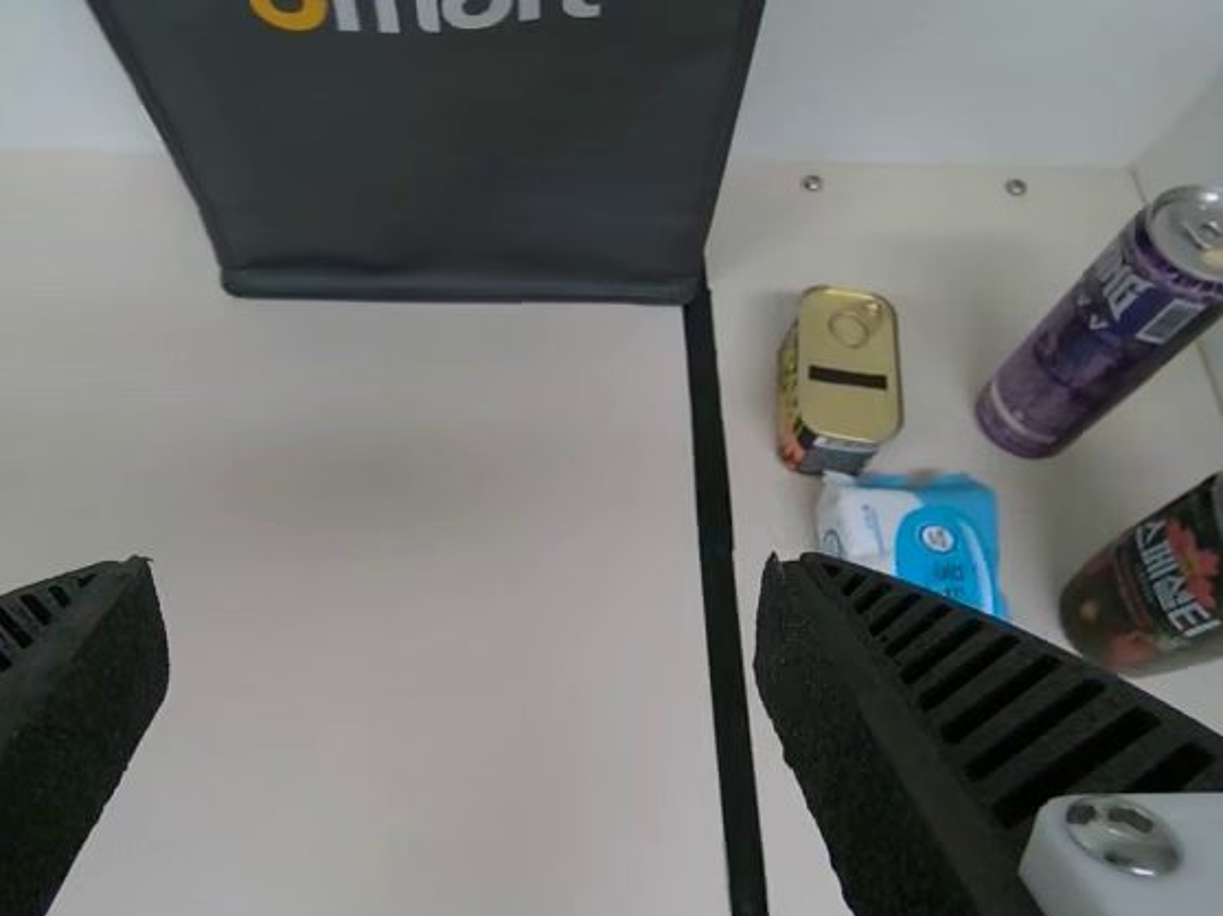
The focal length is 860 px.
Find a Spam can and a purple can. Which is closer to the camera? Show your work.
Spam can: at (840, 360), depth ~ 47.0 cm
Purple can: at (1147, 296), depth ~ 38.1 cm
Compare the depths: 38.1 < 47.0
Closer: purple can
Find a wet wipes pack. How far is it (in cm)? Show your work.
Location: (928, 535)
Opposite edges: (825, 488), (997, 552)
Size in pixels = sqrt((997 - 825)**2 + (552 - 488)**2) = 184 px
Actual size ~ 8.7 cm
Depth = focal length * actual size / size in pixels = 860 * 8.7 / 184 = 40.7 cm
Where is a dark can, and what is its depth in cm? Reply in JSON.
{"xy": [1143, 612], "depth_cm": 39.3}
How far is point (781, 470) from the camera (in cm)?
49.2
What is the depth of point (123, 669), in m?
0.102
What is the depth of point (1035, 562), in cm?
47.1
